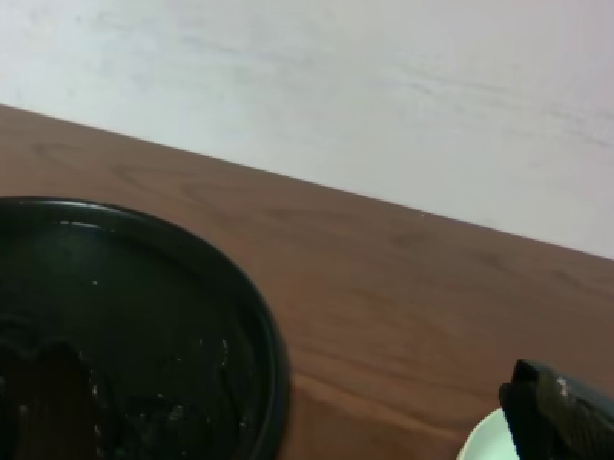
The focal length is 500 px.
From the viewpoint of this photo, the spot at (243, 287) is 38.7cm away.
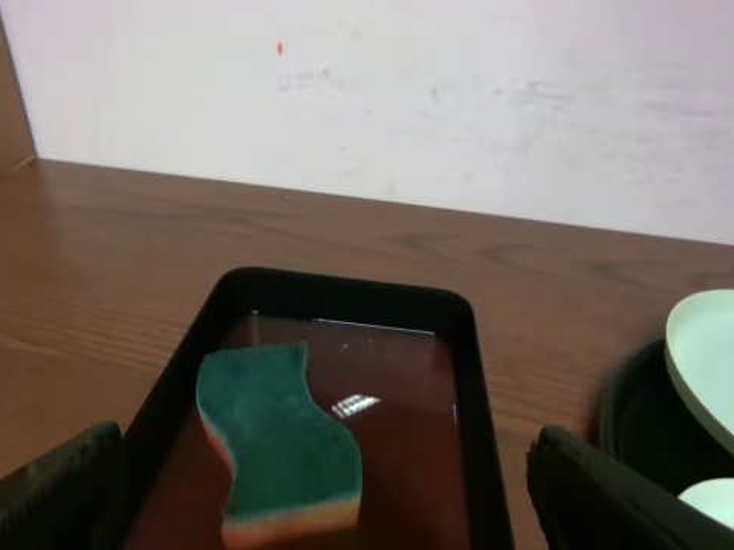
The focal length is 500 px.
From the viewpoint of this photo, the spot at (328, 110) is 55.9cm away.
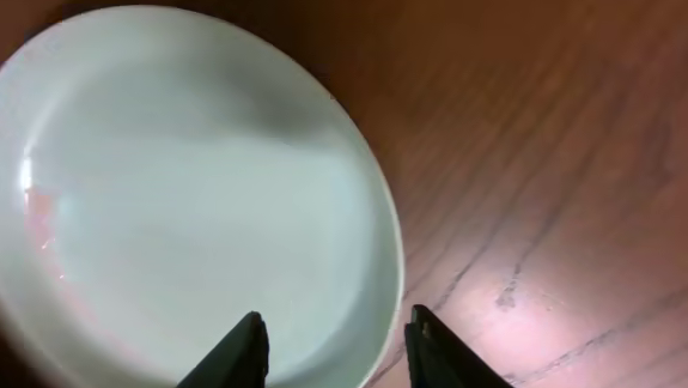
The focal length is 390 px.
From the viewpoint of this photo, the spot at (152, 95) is 15.8cm away.
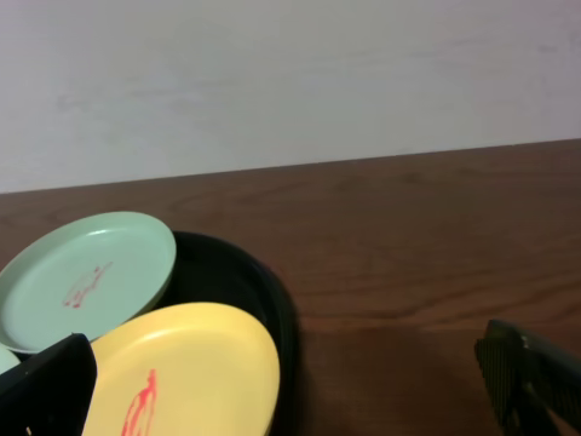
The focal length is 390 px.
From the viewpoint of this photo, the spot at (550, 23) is 50.5cm away.
